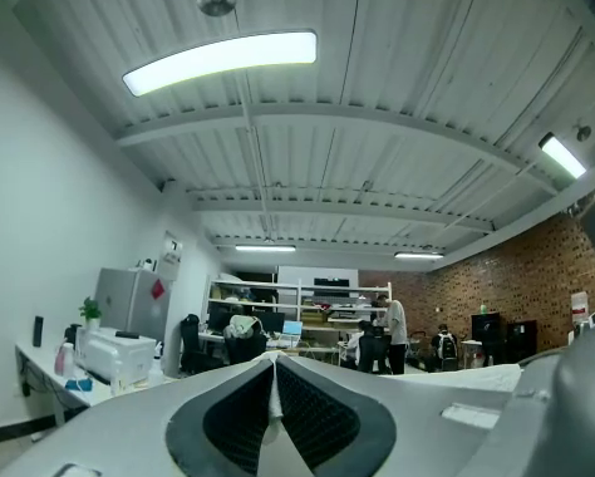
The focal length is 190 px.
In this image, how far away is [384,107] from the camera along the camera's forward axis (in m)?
1.43

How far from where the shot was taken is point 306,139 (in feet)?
5.92

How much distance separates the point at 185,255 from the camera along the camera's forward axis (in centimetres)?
244.9

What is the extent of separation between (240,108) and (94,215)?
1587 mm

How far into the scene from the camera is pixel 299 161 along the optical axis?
81.82 inches

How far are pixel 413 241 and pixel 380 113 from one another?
333.7cm

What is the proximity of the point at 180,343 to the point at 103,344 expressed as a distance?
1991 mm

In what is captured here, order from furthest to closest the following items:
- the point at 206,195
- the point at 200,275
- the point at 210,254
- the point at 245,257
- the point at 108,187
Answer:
the point at 245,257, the point at 210,254, the point at 200,275, the point at 206,195, the point at 108,187

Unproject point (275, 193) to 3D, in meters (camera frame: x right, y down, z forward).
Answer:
(-0.299, -0.633, 2.645)

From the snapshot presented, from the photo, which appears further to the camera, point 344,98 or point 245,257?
point 245,257

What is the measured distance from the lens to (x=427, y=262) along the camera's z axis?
4549 millimetres

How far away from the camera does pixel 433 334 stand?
3.97m

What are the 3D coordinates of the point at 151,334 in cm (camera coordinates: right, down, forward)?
(-127.5, 84.0, 123.3)

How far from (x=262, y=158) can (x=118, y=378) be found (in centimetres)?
221.5

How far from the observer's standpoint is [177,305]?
2202 mm

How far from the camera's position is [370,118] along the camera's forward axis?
1.38 meters

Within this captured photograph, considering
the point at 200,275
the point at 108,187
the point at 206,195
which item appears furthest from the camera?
the point at 200,275

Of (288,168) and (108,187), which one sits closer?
(108,187)

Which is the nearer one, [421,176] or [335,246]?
[421,176]

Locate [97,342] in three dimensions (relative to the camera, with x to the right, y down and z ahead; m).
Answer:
(-1.056, 0.540, 0.578)

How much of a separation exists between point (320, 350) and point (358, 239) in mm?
2381

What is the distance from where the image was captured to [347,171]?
7.219ft

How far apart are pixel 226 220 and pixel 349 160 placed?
237.5cm
